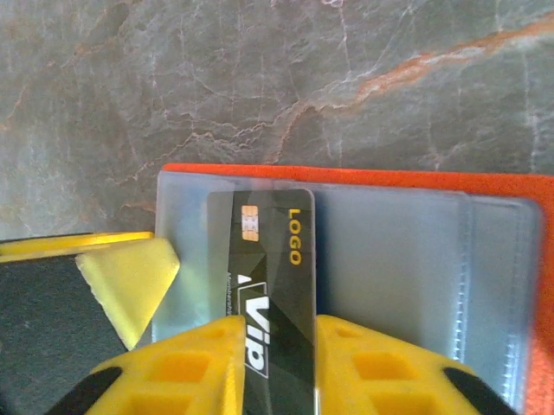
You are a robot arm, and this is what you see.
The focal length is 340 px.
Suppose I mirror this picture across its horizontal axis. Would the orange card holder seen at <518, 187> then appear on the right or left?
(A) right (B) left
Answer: (A)
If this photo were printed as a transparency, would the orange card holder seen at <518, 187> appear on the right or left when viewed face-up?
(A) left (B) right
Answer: (B)
